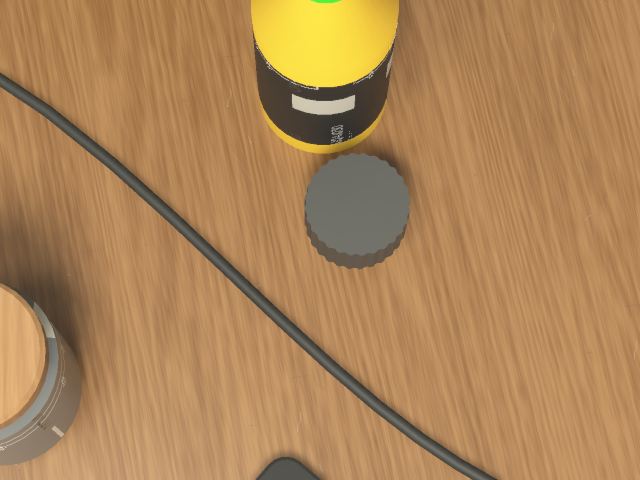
**Do you think the cap at <356, 210> or point <331, 3> is closer to the camera? Use a full sentence.**
Looking at the cap at <356, 210> and point <331, 3>, the camera sits closer to point <331, 3>.

**Could you check which is nearer to the camera, point <37, 271> or point <18, 338>? Use a full sentence.**
Of point <37, 271> and point <18, 338>, the one in front from the camera's view is point <18, 338>.

**Using depth, how far is the cap at <356, 210> from point <397, 210>? Roughly is fine. Use a full sentence.**
The distance separating the cap at <356, 210> and point <397, 210> is roughly 2 centimetres.

**What's the z-distance of point <307, 38> from the camera? Roughly is fine. Use a full sentence.**
In this image, the depth of point <307, 38> is roughly 73 centimetres.

**I'd like the distance from the camera to point <397, 210>. Roughly is fine. Use a full sentence.**
The distance from the camera to point <397, 210> is 82 centimetres.

